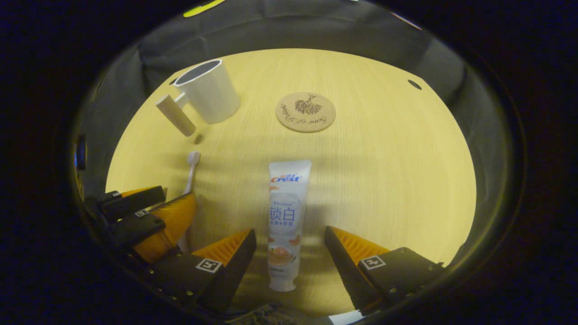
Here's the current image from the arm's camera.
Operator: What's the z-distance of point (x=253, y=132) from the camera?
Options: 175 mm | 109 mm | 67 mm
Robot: 175 mm
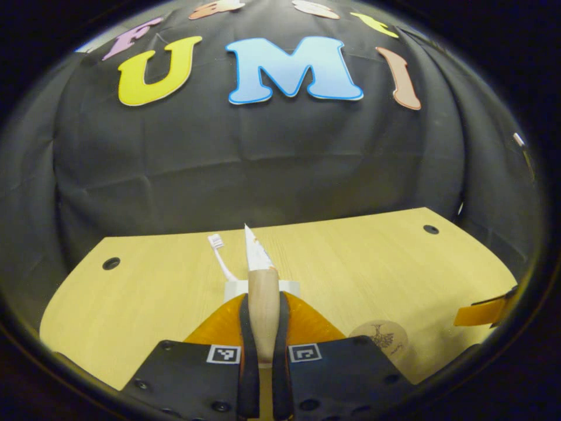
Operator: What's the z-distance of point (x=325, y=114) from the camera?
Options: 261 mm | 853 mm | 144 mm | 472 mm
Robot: 472 mm
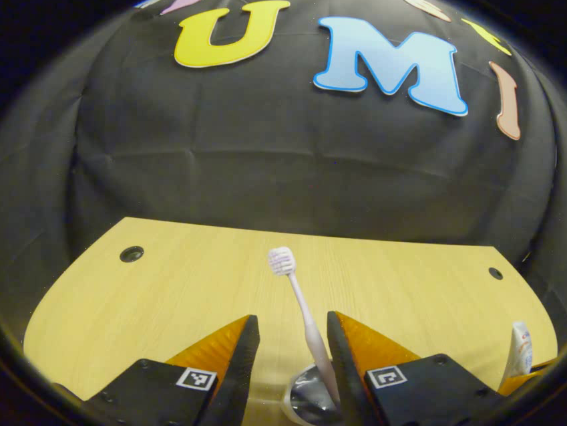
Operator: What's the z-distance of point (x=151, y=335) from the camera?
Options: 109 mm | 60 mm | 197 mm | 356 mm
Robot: 197 mm
